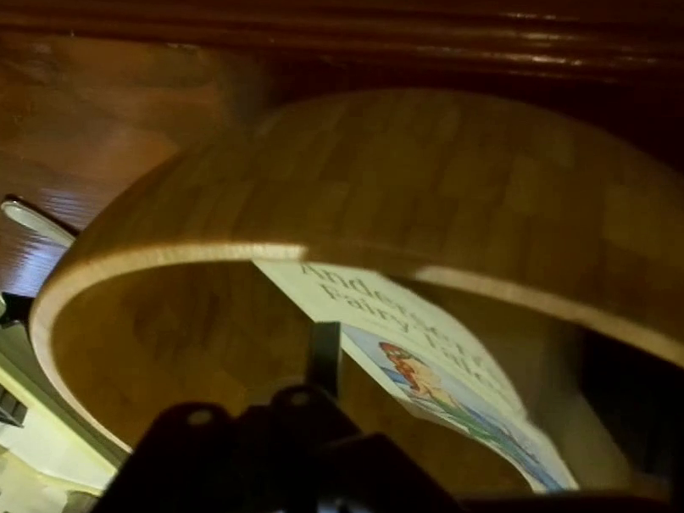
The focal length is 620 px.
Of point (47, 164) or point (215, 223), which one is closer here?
point (215, 223)

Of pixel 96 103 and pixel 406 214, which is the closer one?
pixel 406 214

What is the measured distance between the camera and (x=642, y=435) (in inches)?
5.10

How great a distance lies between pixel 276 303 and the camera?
347mm

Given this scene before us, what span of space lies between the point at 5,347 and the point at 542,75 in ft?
4.39

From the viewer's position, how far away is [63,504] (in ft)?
7.60

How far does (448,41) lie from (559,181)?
0.404ft

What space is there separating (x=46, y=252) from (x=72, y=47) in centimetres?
21.2

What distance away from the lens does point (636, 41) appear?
0.708ft

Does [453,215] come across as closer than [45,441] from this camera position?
Yes

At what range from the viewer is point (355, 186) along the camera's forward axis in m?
0.13

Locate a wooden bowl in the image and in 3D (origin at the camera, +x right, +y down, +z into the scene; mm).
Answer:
[400,170], at (12, -18, 129)

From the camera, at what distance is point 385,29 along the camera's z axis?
0.24m

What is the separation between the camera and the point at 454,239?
0.374ft

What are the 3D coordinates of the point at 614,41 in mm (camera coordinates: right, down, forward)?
(95, -75, 218)

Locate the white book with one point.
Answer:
[400,316]

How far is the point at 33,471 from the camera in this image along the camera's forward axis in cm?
213.8

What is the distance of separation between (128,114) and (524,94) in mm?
188

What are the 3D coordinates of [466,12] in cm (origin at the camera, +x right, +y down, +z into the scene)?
(4.6, -9.0, 23.0)
